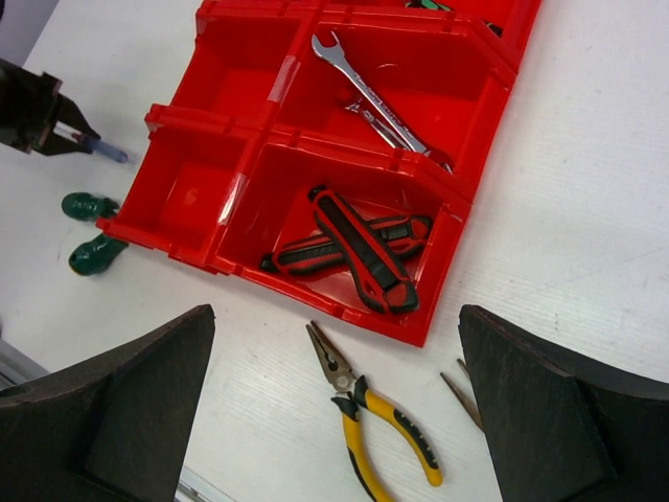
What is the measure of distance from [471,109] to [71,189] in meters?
0.482

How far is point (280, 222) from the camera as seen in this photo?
1.290 feet

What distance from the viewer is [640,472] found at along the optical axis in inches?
2.45

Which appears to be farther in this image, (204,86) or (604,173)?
(204,86)

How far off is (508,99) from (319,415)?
1.061 feet

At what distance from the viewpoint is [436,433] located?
0.314 meters

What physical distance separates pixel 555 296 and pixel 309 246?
20.4cm

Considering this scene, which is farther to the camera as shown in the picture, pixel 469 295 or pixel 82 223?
pixel 82 223

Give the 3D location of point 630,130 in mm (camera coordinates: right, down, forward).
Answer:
(236, -100, 329)

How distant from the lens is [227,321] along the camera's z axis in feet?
1.299

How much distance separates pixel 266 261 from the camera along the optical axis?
38.2 cm

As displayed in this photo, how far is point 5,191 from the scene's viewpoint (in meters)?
0.552

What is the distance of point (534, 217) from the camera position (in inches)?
13.18

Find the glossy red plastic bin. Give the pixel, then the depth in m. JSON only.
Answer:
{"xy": [344, 311], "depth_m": 0.284}

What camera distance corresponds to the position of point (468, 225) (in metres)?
0.349

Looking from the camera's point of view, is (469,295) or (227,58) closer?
(469,295)

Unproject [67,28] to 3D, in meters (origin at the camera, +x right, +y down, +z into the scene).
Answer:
(-0.408, -0.337, 0.609)

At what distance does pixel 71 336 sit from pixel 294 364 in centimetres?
27.2
